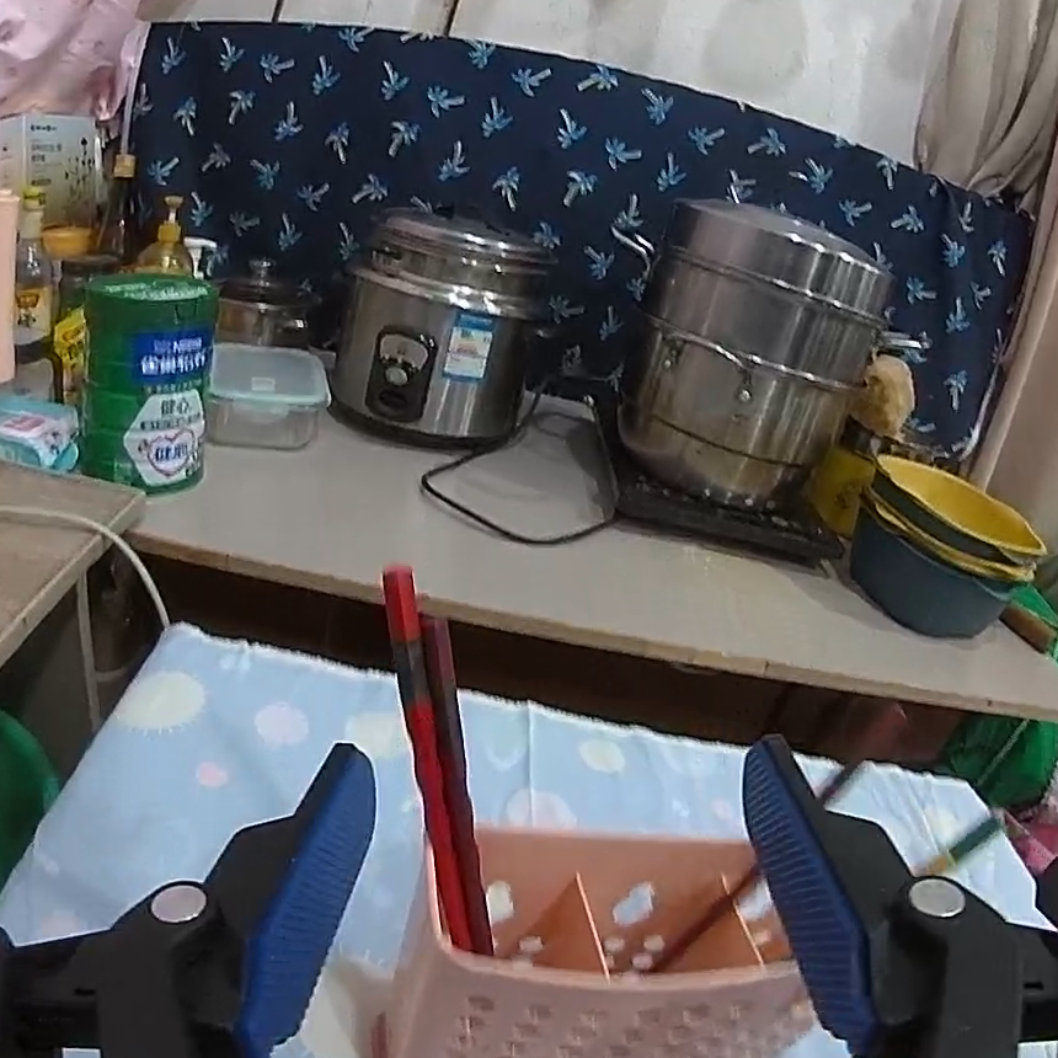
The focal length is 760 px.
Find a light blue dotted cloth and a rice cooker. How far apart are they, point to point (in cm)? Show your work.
Light blue dotted cloth: pixel (258, 727), depth ≈ 43.9 cm
Rice cooker: pixel (443, 334), depth ≈ 80.8 cm
Gap across the image ≈ 35.6 cm
Depth gap = 80.8 − 43.9 = 36.9 cm
Total distance = √(gap across the image² + depth gap²) = √(35.6² + 36.9²) = 51.3 cm
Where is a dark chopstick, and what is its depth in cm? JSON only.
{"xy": [730, 898], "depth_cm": 27.9}
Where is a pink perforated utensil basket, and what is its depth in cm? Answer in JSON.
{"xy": [591, 998], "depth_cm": 20.7}
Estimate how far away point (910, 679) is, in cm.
69.4
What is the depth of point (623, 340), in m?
1.12
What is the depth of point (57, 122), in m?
0.76
